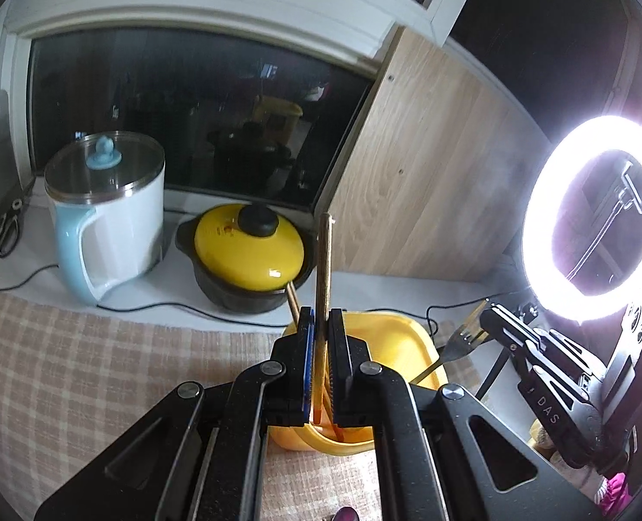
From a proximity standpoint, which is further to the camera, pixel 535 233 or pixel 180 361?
pixel 180 361

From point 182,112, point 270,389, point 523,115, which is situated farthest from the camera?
point 523,115

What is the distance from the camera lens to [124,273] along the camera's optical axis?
10.57 inches

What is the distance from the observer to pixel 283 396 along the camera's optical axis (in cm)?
7.3

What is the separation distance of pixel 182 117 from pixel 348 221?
0.318 meters

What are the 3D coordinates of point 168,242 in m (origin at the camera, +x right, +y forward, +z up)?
(-0.239, 0.371, 0.026)

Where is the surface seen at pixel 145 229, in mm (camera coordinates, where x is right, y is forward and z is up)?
(-209, 269, 34)

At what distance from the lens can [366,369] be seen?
80 mm

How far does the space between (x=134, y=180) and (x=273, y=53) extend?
0.853 ft

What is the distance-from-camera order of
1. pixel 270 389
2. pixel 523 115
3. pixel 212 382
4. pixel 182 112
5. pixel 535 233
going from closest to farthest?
1. pixel 270 389
2. pixel 535 233
3. pixel 212 382
4. pixel 182 112
5. pixel 523 115

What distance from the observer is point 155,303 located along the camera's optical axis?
0.294 metres

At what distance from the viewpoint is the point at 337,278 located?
1.543 ft

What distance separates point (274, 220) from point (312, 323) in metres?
0.224

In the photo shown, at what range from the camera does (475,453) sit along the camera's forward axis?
1.67 inches

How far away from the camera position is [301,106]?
0.372 meters

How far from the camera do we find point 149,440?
0.047 metres

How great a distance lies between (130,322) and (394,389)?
320mm

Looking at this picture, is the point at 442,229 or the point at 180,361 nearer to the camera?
the point at 180,361

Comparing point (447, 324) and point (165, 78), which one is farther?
point (447, 324)

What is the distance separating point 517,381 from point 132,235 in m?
0.763

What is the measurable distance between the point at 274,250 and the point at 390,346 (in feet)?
0.551

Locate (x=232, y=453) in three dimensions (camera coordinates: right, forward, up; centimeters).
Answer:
(-1.9, 4.6, -4.3)

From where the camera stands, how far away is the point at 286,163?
44.5cm
